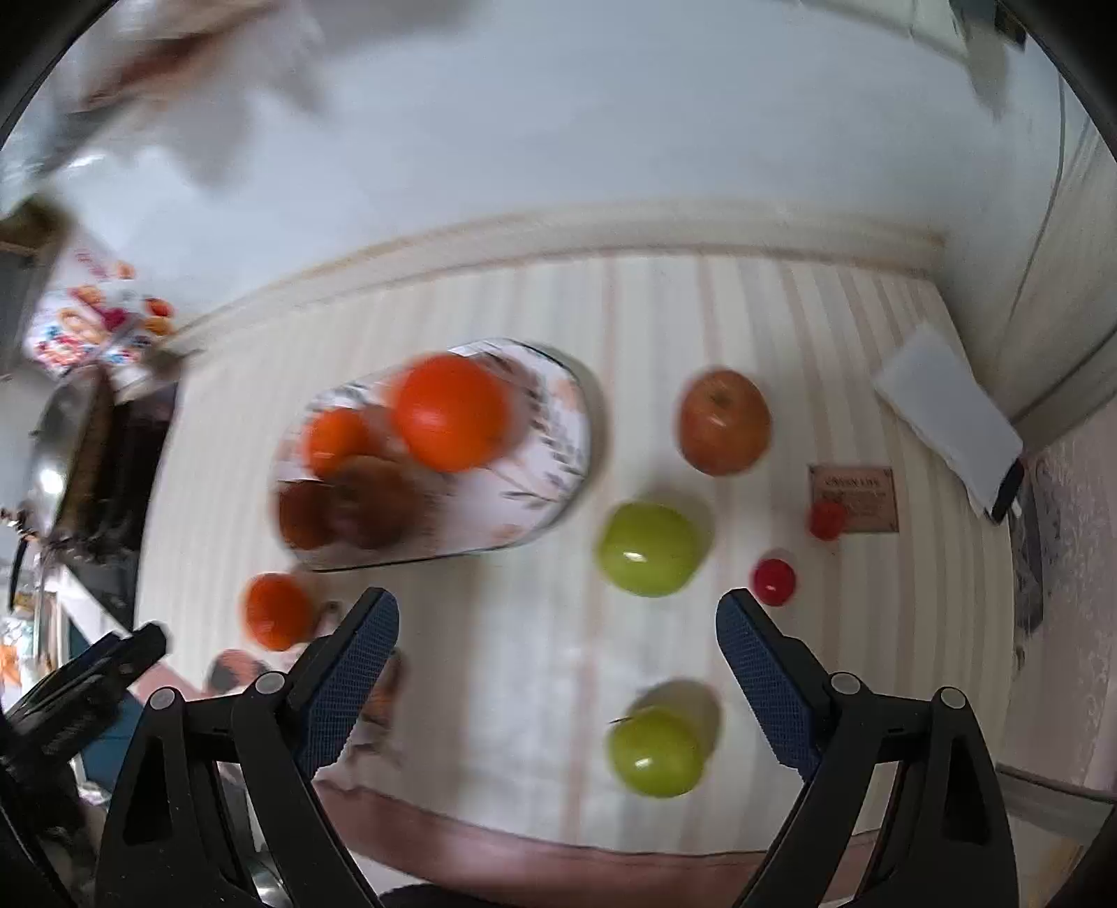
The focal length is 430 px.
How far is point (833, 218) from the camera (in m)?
0.276
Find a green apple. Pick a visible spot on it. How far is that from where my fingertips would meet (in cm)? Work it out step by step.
Where the fingertips would meet: at (559, 593), depth ≈ 12.9 cm
Green apple: at (650, 549), depth ≈ 22.9 cm
Forward = object depth − fingertip depth = 22.9 − 12.9 = 10.0 cm
Right of the fingertips ≈ 5.0 cm
Down from the fingertips ≈ 0.4 cm
Distance = √(forward² + right² + down²) = √(10.0² + 5.0² + 0.4²) = 11.2 cm
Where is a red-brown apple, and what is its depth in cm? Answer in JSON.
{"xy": [727, 422], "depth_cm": 22.9}
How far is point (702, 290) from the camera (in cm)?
32.6
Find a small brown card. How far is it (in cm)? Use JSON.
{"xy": [852, 500], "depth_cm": 24.9}
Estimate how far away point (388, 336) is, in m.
0.385
